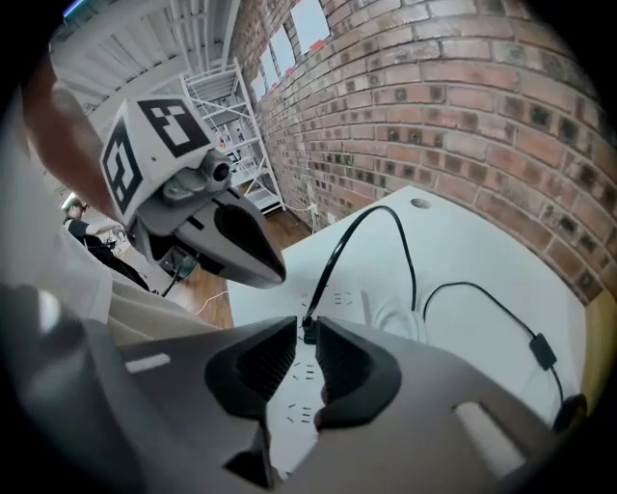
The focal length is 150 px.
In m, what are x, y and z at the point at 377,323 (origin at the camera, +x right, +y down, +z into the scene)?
(0.081, 0.089, 0.144)

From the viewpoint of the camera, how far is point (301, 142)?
85.1 centimetres

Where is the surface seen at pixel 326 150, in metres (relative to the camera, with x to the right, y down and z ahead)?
(0.106, -0.514, 0.693)

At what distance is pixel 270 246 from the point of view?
5.79 inches

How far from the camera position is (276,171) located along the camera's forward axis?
1648 mm

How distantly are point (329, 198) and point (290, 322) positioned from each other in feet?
3.020

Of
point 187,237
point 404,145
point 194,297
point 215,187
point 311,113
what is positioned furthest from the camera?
point 194,297

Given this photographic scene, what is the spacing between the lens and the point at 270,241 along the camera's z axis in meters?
0.152

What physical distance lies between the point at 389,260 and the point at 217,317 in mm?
1347

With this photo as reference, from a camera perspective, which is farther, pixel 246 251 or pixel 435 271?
pixel 435 271

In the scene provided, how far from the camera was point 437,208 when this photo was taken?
300 mm

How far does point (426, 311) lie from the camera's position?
0.155 meters

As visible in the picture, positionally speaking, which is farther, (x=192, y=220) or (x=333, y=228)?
(x=333, y=228)

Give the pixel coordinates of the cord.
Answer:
(344,237)

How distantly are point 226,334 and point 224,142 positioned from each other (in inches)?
77.54

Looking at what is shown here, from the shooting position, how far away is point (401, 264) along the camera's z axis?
218 millimetres

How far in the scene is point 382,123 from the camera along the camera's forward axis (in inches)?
14.46

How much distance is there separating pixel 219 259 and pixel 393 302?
18.8 centimetres
